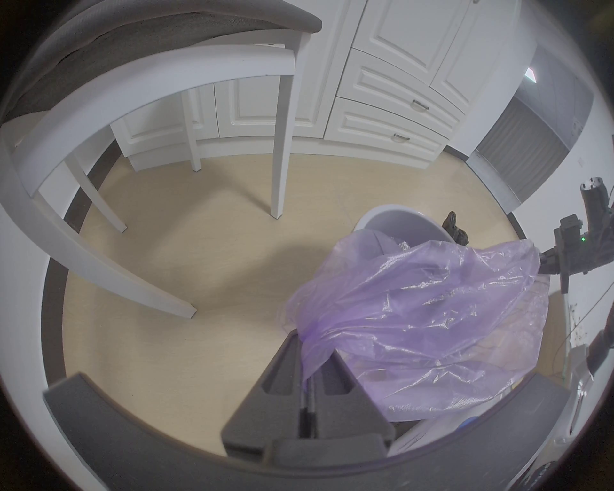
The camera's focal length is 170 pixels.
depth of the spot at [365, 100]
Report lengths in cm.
It's about 47.3 cm away.
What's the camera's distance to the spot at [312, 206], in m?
It's 0.520 m away.
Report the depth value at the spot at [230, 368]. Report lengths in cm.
Around 26.8 cm.
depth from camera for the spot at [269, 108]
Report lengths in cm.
Depth: 44.8 cm.
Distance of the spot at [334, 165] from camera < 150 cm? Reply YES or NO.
YES
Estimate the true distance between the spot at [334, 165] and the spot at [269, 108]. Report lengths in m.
approx 0.349 m
